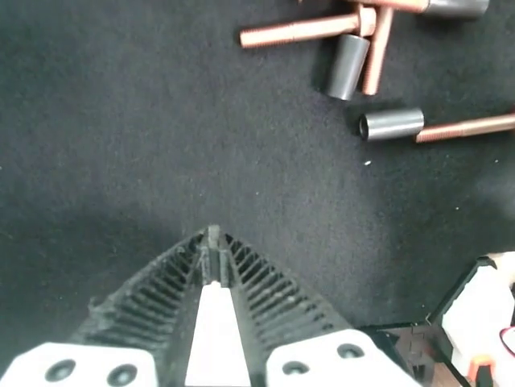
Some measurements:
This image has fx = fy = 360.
Would a finger opening of 3 cm be too small for the short sleeve at (348,66)? (Y/N)
N.
Centring the short sleeve at (348,66) horizontally in the frame: does it need to travel right or left?
Left.
